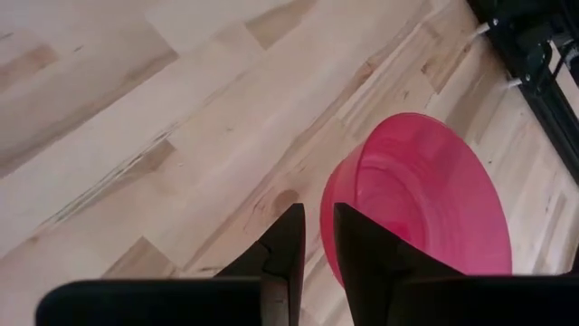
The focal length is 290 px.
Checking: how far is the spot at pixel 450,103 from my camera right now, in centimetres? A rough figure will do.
41cm
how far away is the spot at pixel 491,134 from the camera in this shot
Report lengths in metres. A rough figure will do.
0.44m
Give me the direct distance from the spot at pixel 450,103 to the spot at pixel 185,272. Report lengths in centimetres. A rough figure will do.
39cm
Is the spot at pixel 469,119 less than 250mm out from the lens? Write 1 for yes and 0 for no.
0
